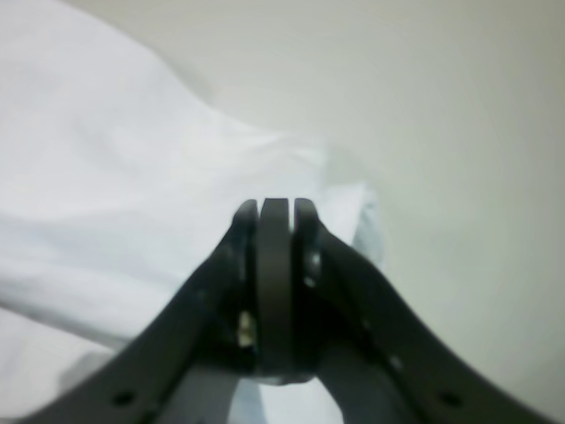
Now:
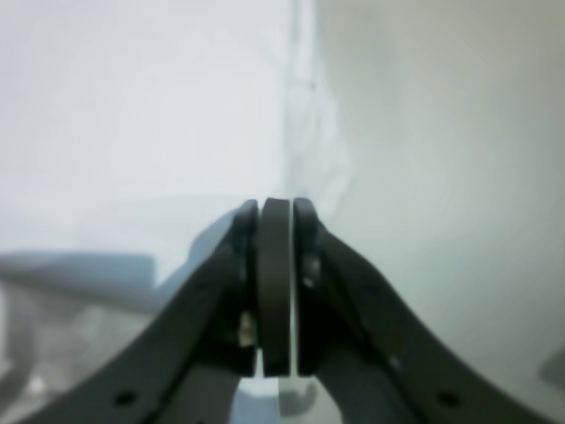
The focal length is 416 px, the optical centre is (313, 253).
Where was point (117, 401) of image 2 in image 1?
on the gripper
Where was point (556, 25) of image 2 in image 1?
out of view
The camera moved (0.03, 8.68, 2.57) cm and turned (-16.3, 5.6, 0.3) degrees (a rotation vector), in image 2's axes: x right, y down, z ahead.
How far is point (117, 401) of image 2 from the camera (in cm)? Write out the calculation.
Match in image 1: it moves with the camera, so can't triangulate
Estimated depth ~ 5.7 cm
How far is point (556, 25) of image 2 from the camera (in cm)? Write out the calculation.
Match in image 1: out of view, so can't triangulate
Estimated depth ~ 23.0 cm
